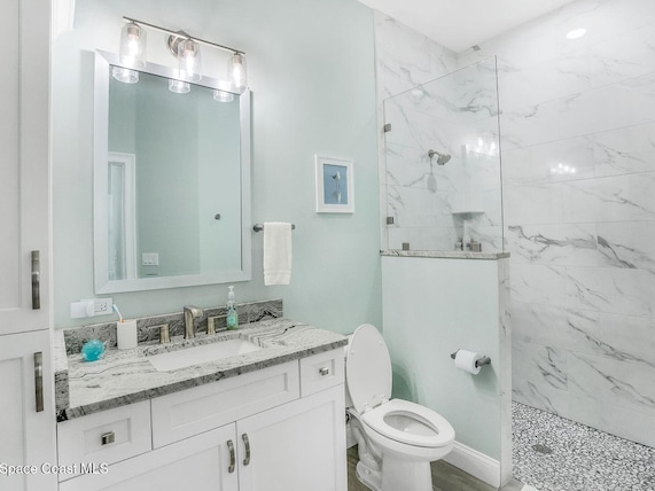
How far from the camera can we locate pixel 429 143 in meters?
2.44

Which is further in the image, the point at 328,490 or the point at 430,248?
the point at 430,248

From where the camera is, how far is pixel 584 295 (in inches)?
102

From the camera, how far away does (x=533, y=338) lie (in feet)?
9.40

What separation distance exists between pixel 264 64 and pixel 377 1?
1059mm

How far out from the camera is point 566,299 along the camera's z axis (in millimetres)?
2684

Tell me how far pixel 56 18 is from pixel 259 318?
1494 millimetres

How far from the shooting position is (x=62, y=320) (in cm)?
142

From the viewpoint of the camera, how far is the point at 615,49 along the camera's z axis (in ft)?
7.96

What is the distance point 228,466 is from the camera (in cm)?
126

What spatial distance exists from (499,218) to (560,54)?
5.05 ft

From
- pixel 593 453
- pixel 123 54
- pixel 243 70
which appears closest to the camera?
pixel 123 54

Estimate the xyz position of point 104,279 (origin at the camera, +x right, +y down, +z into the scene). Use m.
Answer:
(-0.93, 0.14, 1.50)

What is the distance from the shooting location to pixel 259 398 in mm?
1358

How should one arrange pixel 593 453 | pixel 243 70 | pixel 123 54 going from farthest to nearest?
1. pixel 593 453
2. pixel 243 70
3. pixel 123 54

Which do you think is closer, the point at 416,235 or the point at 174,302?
the point at 174,302

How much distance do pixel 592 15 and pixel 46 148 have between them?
326 centimetres

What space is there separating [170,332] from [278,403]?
614 millimetres

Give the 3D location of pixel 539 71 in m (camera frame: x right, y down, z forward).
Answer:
(1.61, -1.32, 2.81)

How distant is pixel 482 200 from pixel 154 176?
181cm

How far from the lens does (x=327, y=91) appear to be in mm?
2274

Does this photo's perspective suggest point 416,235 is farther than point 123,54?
Yes

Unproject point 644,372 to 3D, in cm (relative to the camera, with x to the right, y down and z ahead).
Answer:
(197, 79, 231)
